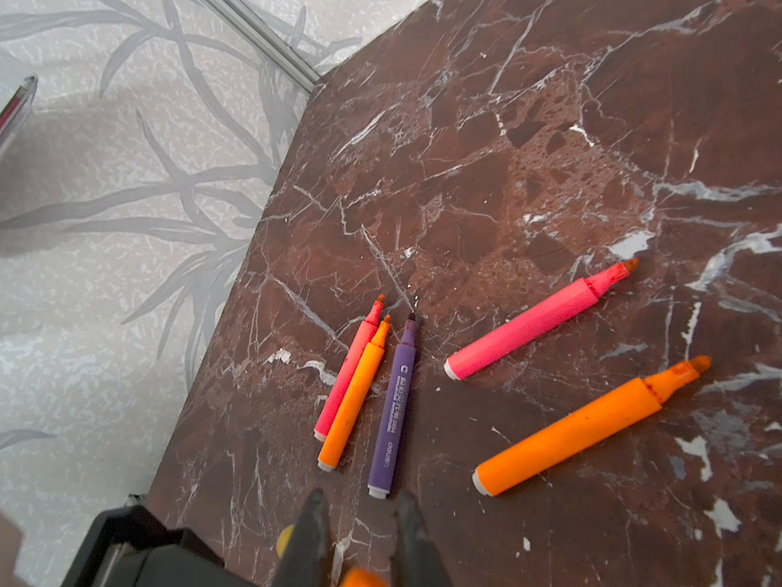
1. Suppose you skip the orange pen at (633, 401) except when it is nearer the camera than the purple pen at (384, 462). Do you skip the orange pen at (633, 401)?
No
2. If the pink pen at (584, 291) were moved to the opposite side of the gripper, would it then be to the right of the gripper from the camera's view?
No
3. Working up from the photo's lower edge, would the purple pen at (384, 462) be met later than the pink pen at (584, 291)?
No
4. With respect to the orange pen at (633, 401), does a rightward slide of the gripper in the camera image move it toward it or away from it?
Toward it
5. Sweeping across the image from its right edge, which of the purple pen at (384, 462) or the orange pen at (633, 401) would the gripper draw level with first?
The orange pen
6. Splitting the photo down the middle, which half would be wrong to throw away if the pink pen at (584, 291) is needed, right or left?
Right
